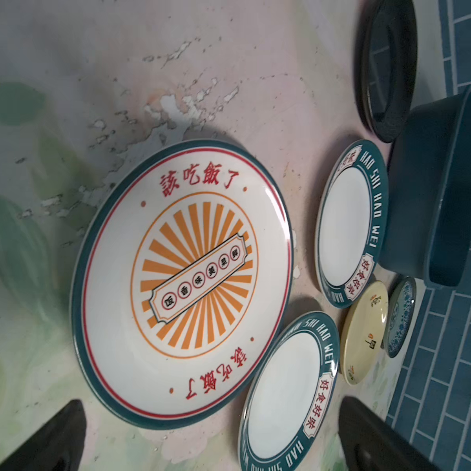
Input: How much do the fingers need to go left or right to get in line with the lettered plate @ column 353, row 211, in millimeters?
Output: The side offset from the fingertips to the lettered plate @ column 353, row 211 works out to 181 mm right.
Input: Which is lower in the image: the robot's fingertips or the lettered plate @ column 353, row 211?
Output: In the image, the robot's fingertips appear lower than the lettered plate @ column 353, row 211.
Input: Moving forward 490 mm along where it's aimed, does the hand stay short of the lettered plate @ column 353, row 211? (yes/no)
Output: No.
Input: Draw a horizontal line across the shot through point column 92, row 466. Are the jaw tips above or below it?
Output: The jaw tips appear above point column 92, row 466 in the shot.
